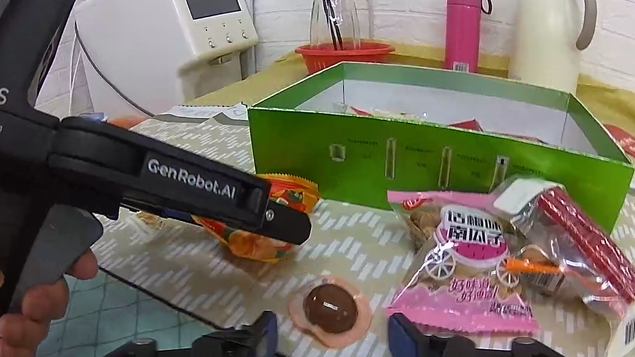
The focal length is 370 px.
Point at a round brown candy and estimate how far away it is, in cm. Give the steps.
Location: (331, 309)
Edge pixels: (307, 294), (355, 322)
Apparent size = √((355 - 307)² + (322 - 294)²) = 56 px
Actual size ≈ 2.7 cm
Depth = focal length · actual size / apparent size = 370 · 2.7 / 56 = 17.8 cm
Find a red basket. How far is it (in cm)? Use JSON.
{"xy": [323, 56], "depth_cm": 57.4}
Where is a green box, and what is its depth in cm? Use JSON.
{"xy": [303, 133], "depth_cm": 25.3}
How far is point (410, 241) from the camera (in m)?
0.232
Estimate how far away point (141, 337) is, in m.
0.172
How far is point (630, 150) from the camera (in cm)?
37.7
